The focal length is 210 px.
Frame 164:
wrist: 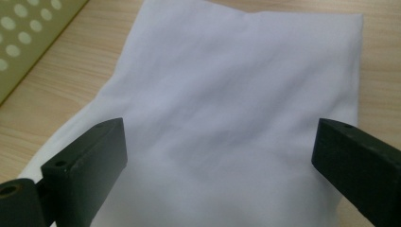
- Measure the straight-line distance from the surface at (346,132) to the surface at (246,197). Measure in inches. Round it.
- 2 inches
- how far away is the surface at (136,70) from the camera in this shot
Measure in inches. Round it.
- 6 inches
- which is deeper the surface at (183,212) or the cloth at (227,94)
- the cloth at (227,94)
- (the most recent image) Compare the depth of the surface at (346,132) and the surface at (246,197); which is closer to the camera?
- the surface at (346,132)
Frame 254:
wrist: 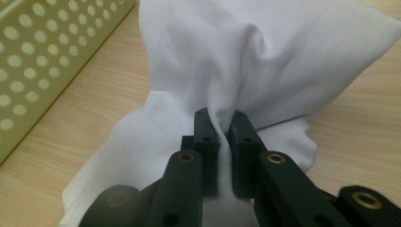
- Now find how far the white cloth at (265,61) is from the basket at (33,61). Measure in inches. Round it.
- 8 inches
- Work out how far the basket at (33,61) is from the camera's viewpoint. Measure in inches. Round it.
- 7 inches
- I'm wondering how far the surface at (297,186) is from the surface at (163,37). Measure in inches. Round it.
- 4 inches
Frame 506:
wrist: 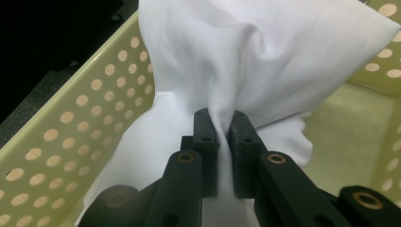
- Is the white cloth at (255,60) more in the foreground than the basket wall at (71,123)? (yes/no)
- yes
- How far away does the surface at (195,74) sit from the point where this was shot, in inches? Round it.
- 4 inches
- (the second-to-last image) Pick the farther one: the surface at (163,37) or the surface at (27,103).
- the surface at (27,103)
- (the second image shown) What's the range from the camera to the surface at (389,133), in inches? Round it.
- 6 inches
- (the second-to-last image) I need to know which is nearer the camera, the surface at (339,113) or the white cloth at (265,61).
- the white cloth at (265,61)
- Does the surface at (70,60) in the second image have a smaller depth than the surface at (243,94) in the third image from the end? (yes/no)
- no
